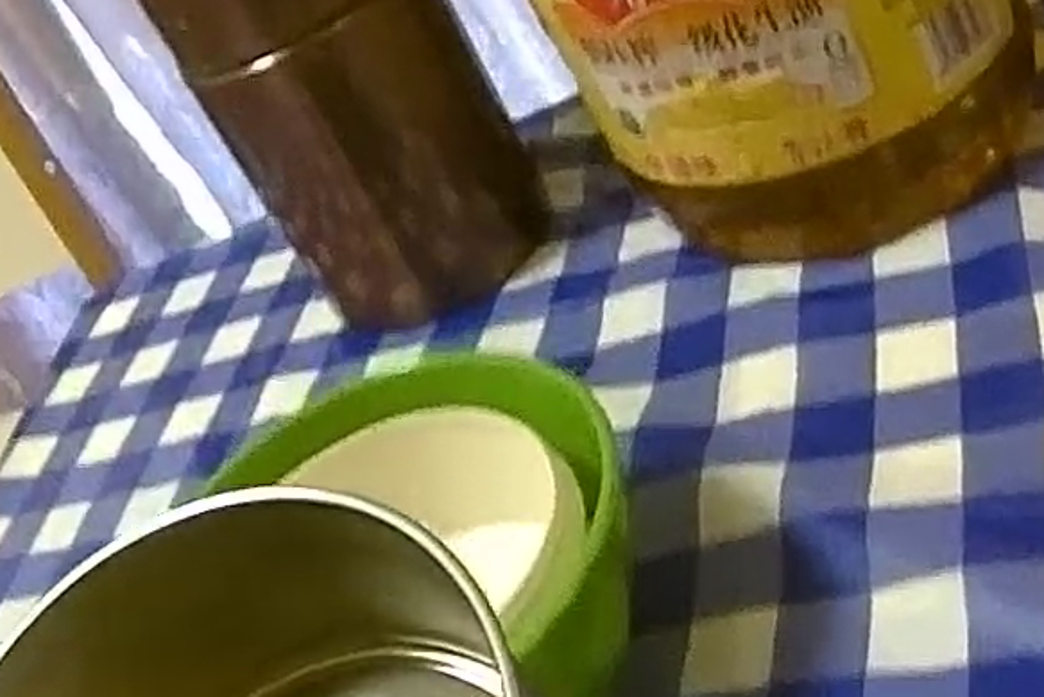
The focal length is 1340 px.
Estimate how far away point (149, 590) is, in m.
0.212
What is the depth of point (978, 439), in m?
0.373
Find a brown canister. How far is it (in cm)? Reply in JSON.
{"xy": [312, 27], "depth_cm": 49.0}
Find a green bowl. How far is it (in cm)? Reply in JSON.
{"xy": [572, 651], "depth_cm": 32.0}
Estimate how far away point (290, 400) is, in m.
0.575
